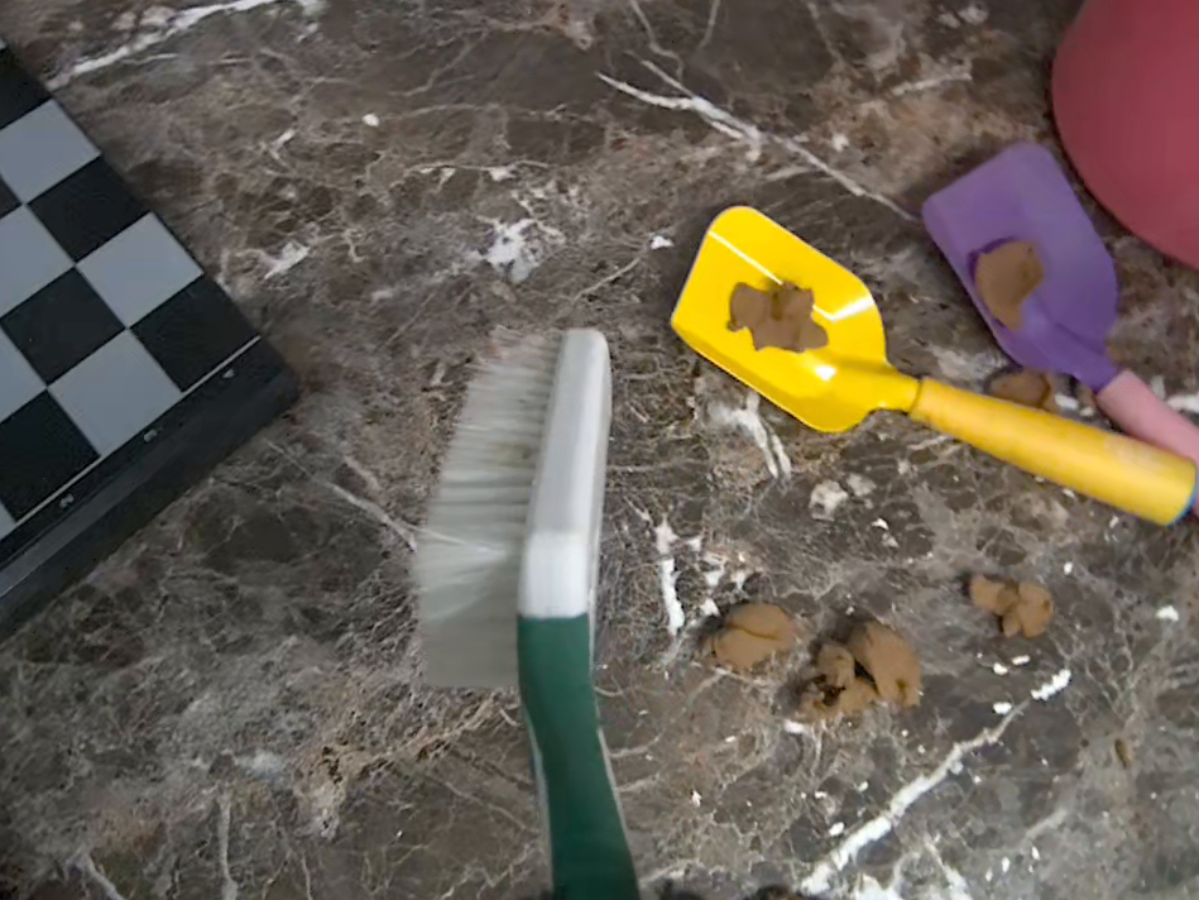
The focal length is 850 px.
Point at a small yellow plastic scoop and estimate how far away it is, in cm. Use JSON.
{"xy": [831, 382], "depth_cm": 33.7}
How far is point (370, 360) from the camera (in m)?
0.33
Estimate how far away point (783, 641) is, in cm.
30.4
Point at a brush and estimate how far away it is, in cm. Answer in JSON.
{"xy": [512, 529], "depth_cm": 13.2}
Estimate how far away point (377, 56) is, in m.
0.38
